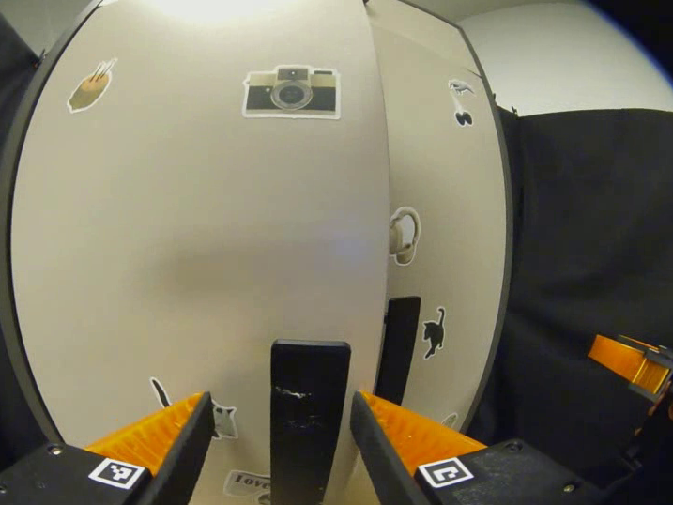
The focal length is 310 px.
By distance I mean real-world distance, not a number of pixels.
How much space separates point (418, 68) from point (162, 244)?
1.043 ft

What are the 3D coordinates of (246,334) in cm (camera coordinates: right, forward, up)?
(-4.1, 12.8, -4.3)

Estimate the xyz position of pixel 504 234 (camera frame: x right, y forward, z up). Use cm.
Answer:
(21.1, 33.2, 2.8)

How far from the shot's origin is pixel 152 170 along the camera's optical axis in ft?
0.389

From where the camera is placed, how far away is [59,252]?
0.112 meters

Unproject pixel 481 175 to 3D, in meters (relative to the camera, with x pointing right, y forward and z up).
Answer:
(0.170, 0.306, 0.100)

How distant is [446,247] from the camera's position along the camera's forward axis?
10.79 inches

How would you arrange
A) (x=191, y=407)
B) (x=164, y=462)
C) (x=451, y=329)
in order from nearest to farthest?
(x=164, y=462), (x=191, y=407), (x=451, y=329)

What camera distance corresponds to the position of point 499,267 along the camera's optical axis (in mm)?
330

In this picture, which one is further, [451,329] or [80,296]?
[451,329]

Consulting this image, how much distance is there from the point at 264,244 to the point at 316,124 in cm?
6.8

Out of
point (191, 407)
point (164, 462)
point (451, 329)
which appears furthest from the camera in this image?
point (451, 329)

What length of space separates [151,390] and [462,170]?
33.7 centimetres

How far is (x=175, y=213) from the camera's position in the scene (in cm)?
12.1

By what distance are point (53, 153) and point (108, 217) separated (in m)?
0.069

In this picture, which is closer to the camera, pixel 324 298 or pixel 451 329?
pixel 324 298

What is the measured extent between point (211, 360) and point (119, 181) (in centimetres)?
11.2

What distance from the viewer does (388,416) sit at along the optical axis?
113 mm

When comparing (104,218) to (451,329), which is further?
(451,329)

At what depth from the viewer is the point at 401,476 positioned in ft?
0.215

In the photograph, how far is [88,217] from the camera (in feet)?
0.374

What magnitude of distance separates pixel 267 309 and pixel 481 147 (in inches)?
12.66

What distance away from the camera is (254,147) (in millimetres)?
125
